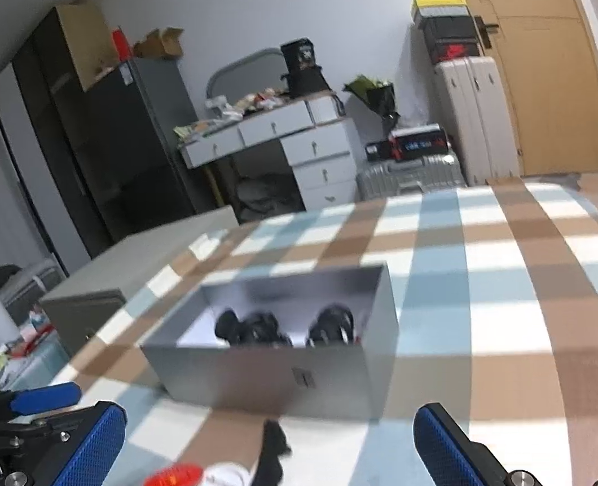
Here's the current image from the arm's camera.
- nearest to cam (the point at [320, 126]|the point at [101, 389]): point at [101, 389]
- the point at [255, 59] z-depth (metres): 2.0
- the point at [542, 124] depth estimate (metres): 1.7
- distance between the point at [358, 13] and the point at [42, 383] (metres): 2.3
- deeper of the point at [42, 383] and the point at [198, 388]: point at [42, 383]
